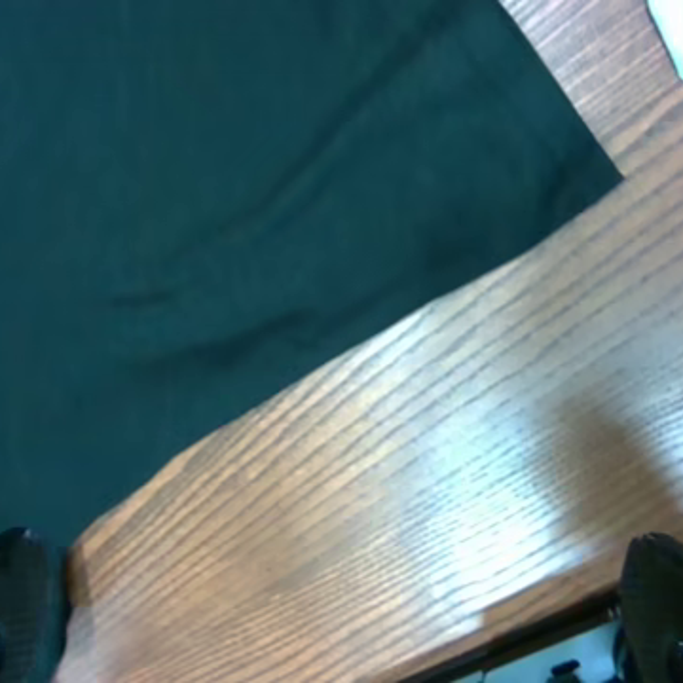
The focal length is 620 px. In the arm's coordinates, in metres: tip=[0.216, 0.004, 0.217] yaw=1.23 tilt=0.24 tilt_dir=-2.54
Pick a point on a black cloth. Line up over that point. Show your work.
Black cloth: at (97, 205)
Going straight down, the gripper lands at: (425, 282)
Offset right in the picture: about -0.181 m
Offset up in the picture: about 0.035 m
Picture right, in the arm's axes = (cos(yaw), sin(yaw)) = (cos(1.23), sin(1.23)) = (0.334, 0.942)
Picture up, in the arm's axes = (-sin(yaw), cos(yaw)) = (-0.942, 0.334)
Move = offset right * picture right + offset up * picture up = -0.181 * (0.334, 0.942) + 0.035 * (-0.942, 0.334) = (-0.093, -0.159) m
New position = tip + move = (0.216, 0.004) + (-0.093, -0.159) = (0.123, -0.155) m
Distance to move = sqrt((-0.093)^2 + (-0.159)^2) = 0.184 m
Lined up to begin with (within 0.02 m)? 0.184 >= 0.02, so no
